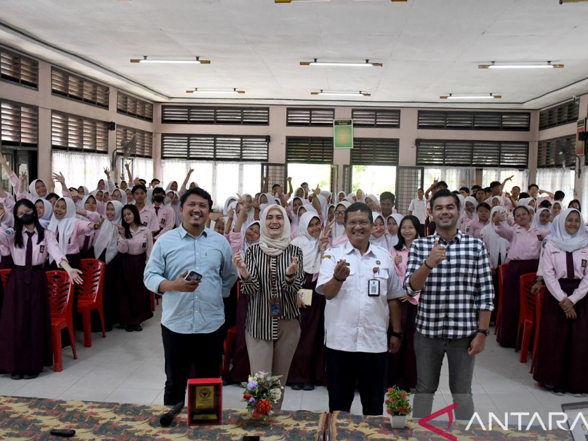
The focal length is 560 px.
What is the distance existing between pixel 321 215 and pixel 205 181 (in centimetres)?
841

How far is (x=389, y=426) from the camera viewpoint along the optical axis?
2.32 meters

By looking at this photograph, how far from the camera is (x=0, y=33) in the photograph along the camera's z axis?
9.15 meters

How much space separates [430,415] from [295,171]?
15.6 metres

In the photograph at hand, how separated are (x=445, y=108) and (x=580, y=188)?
16.2ft

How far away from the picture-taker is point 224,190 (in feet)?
58.1

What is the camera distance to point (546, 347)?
4820 mm

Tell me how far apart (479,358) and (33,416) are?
4.68 meters

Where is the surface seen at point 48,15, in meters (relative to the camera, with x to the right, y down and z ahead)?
(-3.66, -3.06, 8.46)

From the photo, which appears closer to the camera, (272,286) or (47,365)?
(272,286)

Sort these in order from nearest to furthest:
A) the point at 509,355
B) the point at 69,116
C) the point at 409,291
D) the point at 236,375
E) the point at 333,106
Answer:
1. the point at 409,291
2. the point at 236,375
3. the point at 509,355
4. the point at 69,116
5. the point at 333,106

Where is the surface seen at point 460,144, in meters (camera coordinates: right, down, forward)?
(5.06, -2.32, 16.98)

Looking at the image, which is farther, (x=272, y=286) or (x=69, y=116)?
(x=69, y=116)

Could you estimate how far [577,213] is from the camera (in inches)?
191

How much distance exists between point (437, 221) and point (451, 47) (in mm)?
7531

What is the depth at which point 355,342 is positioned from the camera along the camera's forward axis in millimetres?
3006

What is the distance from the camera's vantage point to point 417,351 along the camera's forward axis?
10.6ft

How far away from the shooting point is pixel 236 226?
6206 millimetres

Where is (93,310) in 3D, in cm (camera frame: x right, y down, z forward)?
(-236, 106, 665)

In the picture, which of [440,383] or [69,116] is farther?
[69,116]

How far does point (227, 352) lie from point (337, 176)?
12.9m

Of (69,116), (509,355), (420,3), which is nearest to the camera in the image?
(509,355)

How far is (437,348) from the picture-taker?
3135 mm
